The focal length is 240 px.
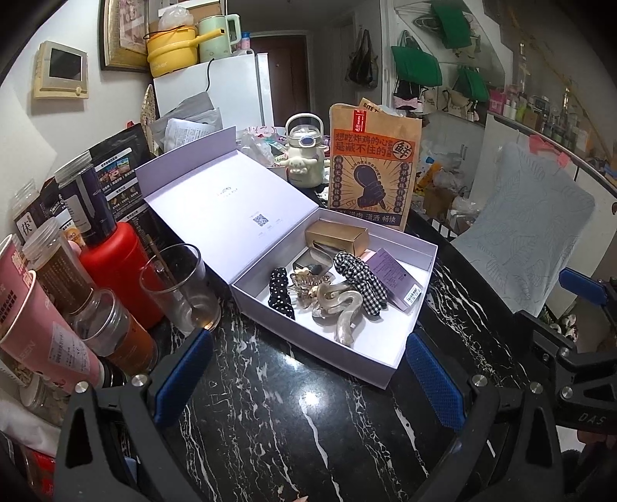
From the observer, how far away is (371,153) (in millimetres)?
351

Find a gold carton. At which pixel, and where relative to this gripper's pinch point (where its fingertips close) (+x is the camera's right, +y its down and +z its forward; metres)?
(336, 236), offset (0.044, -0.074, 0.234)

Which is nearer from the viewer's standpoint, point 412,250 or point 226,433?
point 226,433

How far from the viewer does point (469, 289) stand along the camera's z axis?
331 millimetres

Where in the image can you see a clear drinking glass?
(177,286)

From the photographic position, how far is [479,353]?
24.6 cm

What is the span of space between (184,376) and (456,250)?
48.2 centimetres

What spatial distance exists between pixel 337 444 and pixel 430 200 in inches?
76.80

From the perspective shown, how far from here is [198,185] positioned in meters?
0.358

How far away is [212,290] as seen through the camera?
28.9 centimetres

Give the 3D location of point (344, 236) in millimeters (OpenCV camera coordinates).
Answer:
(57, -38, 358)

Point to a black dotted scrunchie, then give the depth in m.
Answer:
(280, 290), 0.324 m

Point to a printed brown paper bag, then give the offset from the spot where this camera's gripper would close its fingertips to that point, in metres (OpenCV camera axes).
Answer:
(372, 170), offset (0.111, -0.189, 0.240)

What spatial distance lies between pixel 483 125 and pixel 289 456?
2.487m

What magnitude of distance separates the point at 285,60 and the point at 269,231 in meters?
3.875

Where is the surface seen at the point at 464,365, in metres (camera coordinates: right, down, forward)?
(0.206, 0.137, 0.239)

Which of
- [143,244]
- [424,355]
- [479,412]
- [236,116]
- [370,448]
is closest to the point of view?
[479,412]

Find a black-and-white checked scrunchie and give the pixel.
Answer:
(359, 274)

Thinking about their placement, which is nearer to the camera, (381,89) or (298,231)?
(298,231)

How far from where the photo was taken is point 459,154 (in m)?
1.738

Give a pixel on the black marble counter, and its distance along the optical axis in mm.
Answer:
(293, 425), 212 mm

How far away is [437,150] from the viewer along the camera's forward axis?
70.41 inches

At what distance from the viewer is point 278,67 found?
274.8 cm
